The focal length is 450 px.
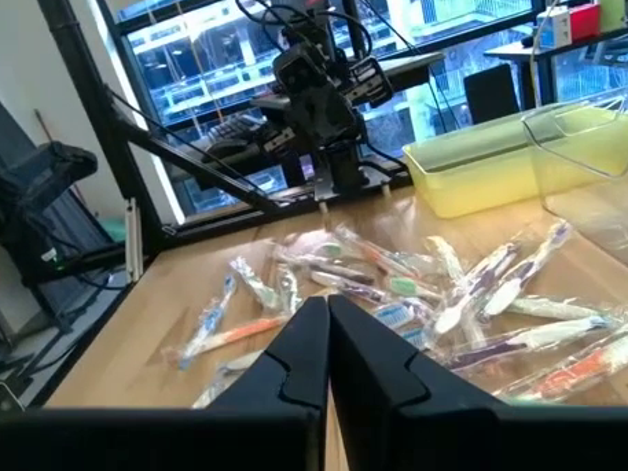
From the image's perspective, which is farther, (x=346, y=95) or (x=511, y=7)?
(x=511, y=7)

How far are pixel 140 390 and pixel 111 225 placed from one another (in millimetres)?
3358

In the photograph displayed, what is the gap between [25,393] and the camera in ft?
1.397

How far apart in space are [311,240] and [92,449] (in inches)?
23.73

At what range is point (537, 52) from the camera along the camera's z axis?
2.263 metres

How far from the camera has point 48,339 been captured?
2559 mm

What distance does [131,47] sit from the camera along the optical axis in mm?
3624

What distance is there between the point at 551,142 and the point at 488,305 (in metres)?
0.280

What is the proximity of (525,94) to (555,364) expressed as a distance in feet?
8.774

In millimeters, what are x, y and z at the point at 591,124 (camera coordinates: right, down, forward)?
(341, -137, 562)

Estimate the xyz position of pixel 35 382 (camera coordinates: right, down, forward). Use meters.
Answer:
(-0.292, 0.154, 0.448)

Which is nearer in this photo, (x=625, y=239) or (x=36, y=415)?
(x=36, y=415)

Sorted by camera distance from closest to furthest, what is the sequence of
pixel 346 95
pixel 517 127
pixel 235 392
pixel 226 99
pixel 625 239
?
pixel 235 392 → pixel 625 239 → pixel 346 95 → pixel 517 127 → pixel 226 99

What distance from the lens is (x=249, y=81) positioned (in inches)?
142.38

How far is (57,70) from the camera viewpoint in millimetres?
2988

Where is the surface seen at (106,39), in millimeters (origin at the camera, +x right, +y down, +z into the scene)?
(-1680, -1590, 3489)

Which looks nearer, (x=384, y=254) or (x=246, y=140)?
(x=384, y=254)

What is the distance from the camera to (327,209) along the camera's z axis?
741 mm

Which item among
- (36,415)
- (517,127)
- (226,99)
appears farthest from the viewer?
(226,99)

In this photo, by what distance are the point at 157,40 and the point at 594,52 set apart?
336.7 cm

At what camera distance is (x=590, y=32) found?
7.038 feet

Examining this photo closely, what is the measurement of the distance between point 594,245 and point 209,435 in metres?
0.488

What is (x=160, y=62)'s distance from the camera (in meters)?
3.647
